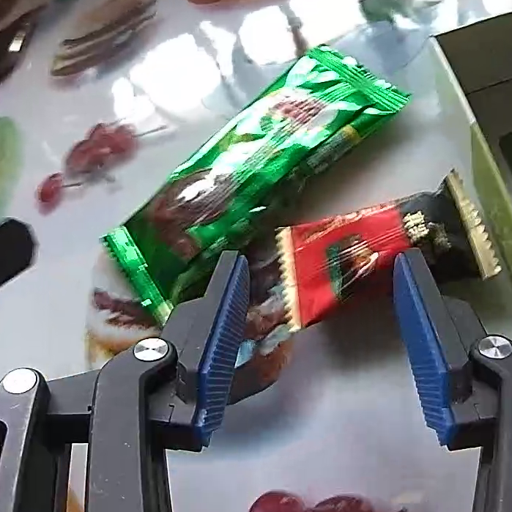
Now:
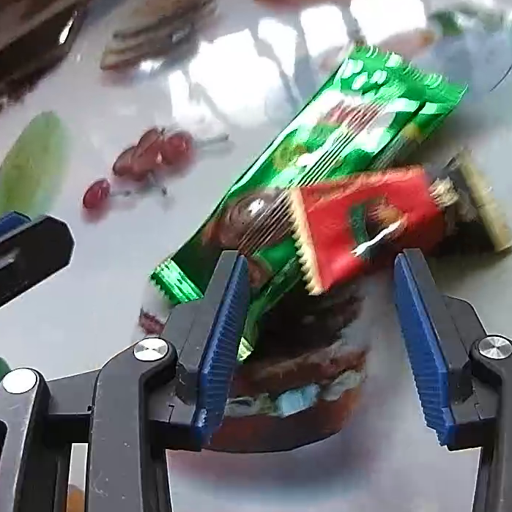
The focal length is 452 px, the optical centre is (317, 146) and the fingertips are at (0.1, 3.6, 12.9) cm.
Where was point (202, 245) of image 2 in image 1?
[148, 217]
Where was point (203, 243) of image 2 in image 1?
[148, 216]
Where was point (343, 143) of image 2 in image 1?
[283, 137]
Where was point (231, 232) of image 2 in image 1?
[173, 207]
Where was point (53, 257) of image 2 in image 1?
[19, 257]
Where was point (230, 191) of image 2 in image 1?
[173, 174]
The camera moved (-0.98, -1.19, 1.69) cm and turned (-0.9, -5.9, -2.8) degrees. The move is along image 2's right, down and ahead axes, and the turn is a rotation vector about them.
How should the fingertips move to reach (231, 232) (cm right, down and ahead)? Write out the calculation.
Match in image 1: (173, 207)
Lens distortion: small
With the camera's turn undone = (173, 207) rotated by (0.9, 5.9, 2.8) degrees = (220, 192)
Parallax in y = 192 - 232 = -40 px
Pixels from centre = 192 - 146 = 46 px
Depth = (focal length · move down - pixels from centre · move ahead) / parallax = (452 · (-1.19) - 46 · 1.69) / (-40) = (-537.88 - 77.74) / (-40) = -615.62 / (-40) = 15.4 cm
Right of the camera = (x - centre x) · depth / focal length = (231 - 317) · 15.4 / 452 = -2.9 cm
Down from the camera = (y - centre y) · depth / focal length = (232 - 146) · 15.4 / 452 = 2.9 cm
From the fingertips = (right, down, depth) - fingertips = (-2.9, 2.9, 15.4) - (0.1, 3.6, 12.9) = (-3.0, -0.7, 2.5) cm
Between the fingers? no
